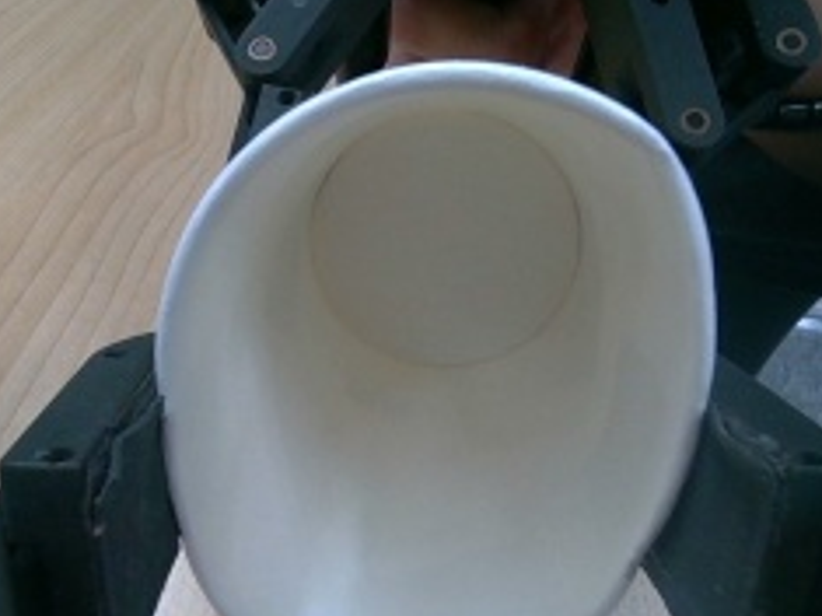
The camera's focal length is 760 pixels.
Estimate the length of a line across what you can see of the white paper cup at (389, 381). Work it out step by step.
Actual span: about 6.3 cm
Endpoints: (162, 381), (708, 381)
Span in pixels = 708 - 162 = 546 px
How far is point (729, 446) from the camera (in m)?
0.082
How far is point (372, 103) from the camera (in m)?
0.077
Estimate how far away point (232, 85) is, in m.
0.367
